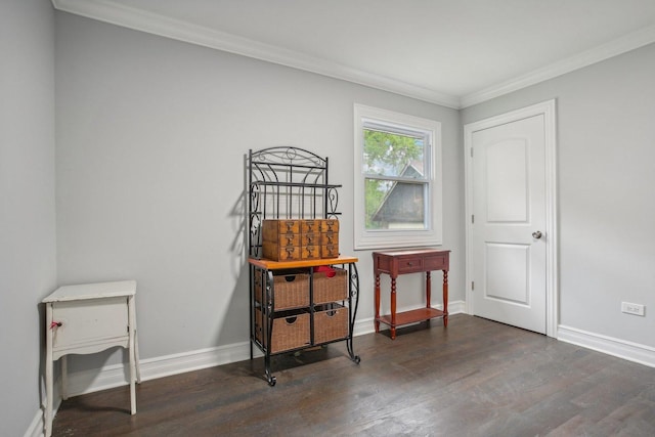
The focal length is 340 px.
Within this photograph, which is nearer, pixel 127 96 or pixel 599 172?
pixel 127 96

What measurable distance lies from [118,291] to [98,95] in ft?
4.22

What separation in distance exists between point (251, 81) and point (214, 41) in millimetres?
376

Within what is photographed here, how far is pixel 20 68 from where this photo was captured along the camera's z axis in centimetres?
160

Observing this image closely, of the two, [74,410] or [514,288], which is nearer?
[74,410]

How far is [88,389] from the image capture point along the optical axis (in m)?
2.18

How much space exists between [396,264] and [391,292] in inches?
10.8

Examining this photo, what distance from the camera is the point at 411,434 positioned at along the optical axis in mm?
1753

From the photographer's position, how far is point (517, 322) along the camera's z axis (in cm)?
346

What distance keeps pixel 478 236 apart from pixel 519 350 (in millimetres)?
1332

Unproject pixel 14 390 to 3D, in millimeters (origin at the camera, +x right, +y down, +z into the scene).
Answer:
(-1319, 725, 1449)

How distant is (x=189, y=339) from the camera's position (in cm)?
252

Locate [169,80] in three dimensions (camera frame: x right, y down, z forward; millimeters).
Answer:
(-1135, -991, 2465)

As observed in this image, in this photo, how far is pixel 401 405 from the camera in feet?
6.64

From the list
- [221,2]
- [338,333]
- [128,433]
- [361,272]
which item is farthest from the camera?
[361,272]

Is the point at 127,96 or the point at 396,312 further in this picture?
the point at 396,312

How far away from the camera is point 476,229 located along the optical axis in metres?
3.87

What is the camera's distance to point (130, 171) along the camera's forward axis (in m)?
2.33

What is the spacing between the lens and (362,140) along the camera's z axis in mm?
3340

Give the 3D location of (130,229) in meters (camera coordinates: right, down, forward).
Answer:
(-1.34, 0.08, 2.33)

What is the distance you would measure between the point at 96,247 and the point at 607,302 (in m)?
3.87

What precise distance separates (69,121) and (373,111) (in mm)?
2457

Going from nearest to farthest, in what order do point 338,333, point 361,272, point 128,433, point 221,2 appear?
point 128,433 → point 221,2 → point 338,333 → point 361,272
